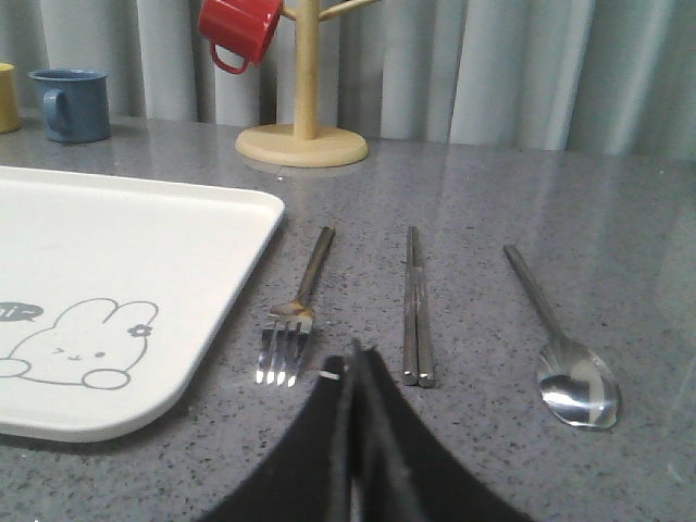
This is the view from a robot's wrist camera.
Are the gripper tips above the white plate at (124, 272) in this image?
no
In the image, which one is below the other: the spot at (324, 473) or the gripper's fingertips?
the spot at (324, 473)
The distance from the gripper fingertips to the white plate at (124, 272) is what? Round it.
25 cm
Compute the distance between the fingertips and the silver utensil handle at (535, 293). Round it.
24 cm
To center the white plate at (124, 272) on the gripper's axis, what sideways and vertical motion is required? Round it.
14 cm to the left, then 6 cm down
